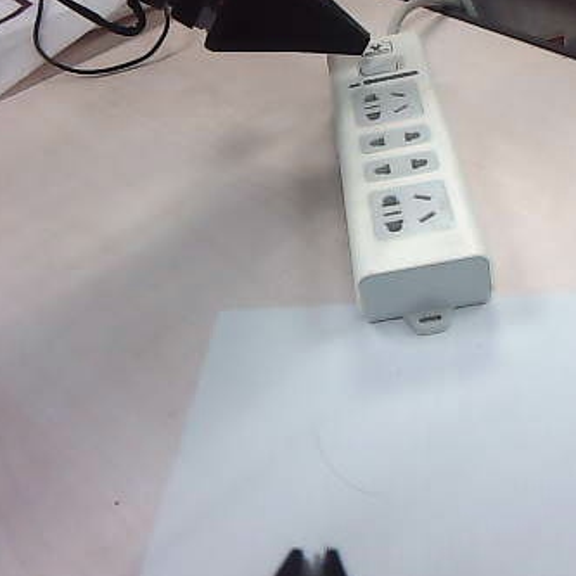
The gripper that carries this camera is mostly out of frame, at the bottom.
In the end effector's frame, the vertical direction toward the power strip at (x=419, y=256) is down.
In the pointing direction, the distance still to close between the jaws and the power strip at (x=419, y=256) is 20.7 centimetres.
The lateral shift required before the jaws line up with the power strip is 1.8 centimetres to the right.
